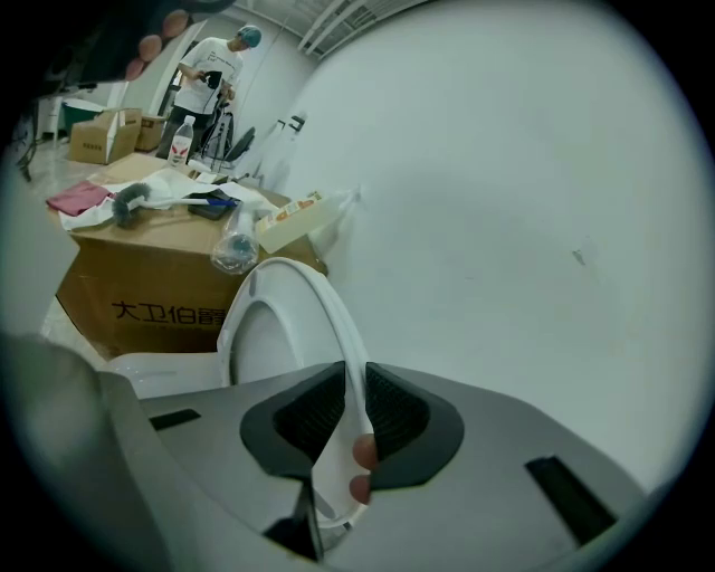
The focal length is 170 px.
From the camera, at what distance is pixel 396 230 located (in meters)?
0.350

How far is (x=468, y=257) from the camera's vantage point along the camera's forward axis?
0.805 ft

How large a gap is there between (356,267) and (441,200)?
24.1 cm

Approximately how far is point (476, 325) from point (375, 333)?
0.195 m

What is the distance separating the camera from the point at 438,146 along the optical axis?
11.49 inches

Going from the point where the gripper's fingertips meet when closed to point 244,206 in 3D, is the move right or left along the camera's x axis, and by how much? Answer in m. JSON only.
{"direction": "left", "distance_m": 0.322}

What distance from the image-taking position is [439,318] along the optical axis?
267 mm

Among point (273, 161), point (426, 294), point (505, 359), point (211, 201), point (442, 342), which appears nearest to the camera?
point (505, 359)

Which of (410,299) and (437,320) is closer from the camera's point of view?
(437,320)

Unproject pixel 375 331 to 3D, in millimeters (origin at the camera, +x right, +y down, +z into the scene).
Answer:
(40, 103, 351)

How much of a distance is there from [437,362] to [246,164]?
1.802 m

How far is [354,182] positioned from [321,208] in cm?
16.0

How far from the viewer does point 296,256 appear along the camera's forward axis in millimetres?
464

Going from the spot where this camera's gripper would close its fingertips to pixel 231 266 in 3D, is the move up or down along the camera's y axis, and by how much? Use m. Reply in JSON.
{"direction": "up", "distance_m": 0.087}

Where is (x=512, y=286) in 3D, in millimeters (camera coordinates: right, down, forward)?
(227, 5, 196)

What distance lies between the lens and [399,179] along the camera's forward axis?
358 millimetres

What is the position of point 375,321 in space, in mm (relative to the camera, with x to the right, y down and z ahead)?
(40, 82, 356)

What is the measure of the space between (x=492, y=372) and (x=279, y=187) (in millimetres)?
1363

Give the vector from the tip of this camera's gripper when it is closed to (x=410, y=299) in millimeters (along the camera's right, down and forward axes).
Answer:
(107, -21, 202)

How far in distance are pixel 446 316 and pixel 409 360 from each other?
10.6cm

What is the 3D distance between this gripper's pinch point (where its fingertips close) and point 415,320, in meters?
0.223

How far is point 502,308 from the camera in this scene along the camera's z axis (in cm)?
20.3

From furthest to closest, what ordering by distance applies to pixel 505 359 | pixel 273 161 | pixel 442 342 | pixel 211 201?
pixel 273 161 > pixel 211 201 > pixel 442 342 > pixel 505 359

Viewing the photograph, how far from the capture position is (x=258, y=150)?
1040 mm

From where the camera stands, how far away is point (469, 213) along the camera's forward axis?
0.248 meters

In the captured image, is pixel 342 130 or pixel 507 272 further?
pixel 342 130

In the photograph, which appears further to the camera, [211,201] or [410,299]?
[211,201]
